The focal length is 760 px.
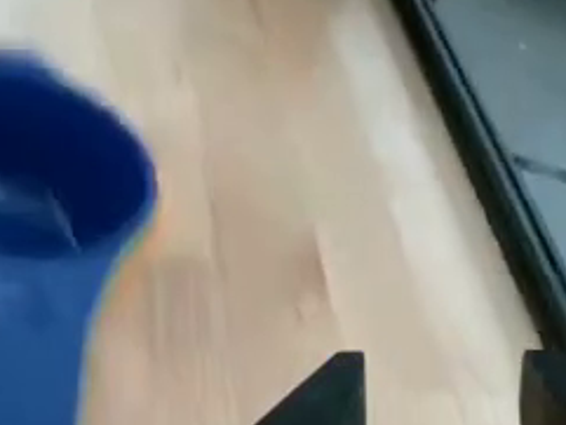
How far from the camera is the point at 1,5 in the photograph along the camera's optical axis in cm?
35.0

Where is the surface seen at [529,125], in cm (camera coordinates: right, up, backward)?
(85.3, 29.9, -257.4)

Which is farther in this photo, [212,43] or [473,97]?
[473,97]

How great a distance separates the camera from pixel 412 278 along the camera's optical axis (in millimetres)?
343

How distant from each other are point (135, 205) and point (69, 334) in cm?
5.0

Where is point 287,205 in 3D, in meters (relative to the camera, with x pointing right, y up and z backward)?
(0.003, 0.003, -0.341)

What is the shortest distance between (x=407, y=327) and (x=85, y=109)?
15.9 centimetres

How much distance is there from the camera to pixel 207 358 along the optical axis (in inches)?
10.42

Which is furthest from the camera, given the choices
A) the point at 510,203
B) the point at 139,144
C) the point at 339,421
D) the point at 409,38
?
the point at 409,38

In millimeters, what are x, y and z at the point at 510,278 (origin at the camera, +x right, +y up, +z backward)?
(116, -34, -377)

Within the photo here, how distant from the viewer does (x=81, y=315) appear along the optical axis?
184mm

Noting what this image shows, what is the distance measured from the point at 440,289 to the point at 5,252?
0.627ft

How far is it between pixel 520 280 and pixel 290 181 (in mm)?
126

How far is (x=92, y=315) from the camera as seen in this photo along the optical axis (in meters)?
0.19

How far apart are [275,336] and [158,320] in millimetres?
45

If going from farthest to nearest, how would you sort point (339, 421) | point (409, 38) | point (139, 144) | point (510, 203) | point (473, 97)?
point (409, 38) > point (473, 97) > point (510, 203) > point (139, 144) > point (339, 421)

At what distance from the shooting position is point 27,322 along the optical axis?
0.18 meters

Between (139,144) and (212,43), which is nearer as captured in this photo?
(139,144)

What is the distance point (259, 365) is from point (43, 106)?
11.1cm

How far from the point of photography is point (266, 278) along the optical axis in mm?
303

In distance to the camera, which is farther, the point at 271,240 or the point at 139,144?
the point at 271,240

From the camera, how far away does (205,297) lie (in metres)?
0.28

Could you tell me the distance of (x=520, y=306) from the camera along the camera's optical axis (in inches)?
14.37
